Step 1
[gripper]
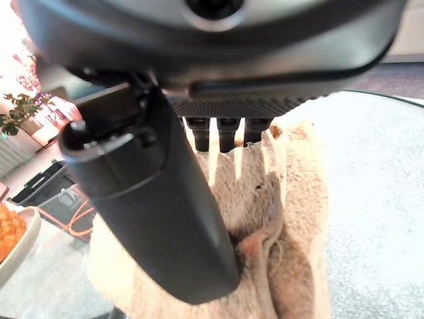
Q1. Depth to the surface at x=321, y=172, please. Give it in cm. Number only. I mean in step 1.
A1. 12

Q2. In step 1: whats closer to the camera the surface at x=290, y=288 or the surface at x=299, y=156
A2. surface at x=290, y=288

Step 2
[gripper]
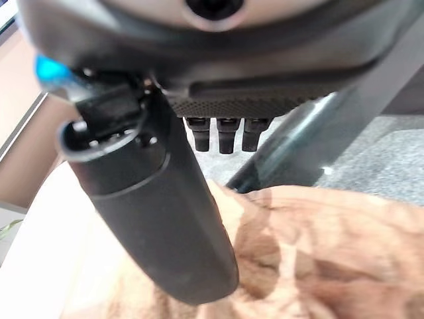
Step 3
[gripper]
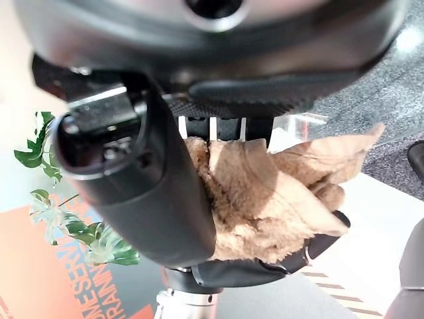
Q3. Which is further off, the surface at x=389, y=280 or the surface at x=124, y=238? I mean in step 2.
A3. surface at x=389, y=280

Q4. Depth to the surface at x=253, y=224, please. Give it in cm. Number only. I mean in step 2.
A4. 16

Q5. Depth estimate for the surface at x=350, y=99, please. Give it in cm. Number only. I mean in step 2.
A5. 19

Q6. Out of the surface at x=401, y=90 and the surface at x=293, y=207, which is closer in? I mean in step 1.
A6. surface at x=293, y=207

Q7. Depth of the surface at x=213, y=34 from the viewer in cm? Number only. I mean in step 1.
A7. 5

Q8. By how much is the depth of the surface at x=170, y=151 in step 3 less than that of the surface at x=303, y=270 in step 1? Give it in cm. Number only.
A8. 3

